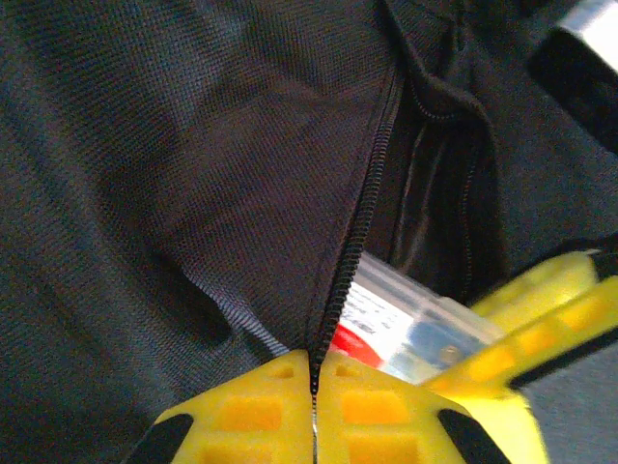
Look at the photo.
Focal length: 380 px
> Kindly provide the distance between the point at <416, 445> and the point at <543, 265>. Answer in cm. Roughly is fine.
I'd say 9 centimetres.
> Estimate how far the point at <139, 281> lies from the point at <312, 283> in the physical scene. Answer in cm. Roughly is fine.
Best guess: 5 centimetres.
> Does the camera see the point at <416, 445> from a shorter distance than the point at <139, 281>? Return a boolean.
true
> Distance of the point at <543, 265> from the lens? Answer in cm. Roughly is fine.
Looks like 12 centimetres.
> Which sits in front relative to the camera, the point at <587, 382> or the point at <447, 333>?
The point at <587, 382> is in front.
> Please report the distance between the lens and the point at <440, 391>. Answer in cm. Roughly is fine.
Approximately 10 centimetres.
